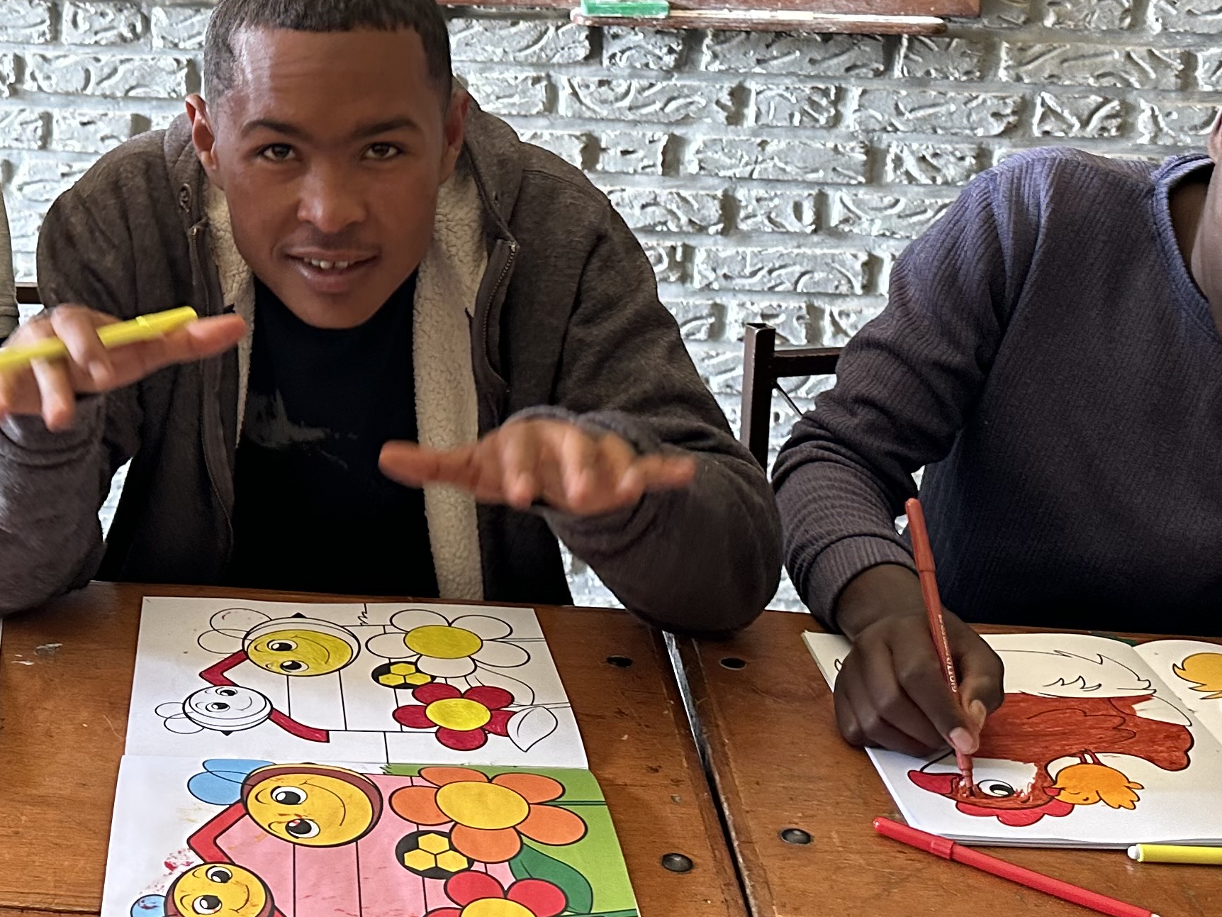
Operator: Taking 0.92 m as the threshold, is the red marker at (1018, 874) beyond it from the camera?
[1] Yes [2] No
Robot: 1
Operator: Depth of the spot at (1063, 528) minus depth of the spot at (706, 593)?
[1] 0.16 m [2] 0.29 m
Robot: 2
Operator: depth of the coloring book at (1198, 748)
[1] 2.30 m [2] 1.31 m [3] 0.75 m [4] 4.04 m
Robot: 2
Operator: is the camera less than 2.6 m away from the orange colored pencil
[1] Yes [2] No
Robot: 1
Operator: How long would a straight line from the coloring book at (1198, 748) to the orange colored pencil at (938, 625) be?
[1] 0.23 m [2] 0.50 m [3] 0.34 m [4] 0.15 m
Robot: 4
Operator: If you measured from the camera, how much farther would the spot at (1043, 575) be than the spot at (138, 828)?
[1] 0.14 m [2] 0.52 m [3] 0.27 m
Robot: 2
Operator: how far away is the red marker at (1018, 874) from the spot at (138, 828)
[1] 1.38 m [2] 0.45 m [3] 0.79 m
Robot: 2
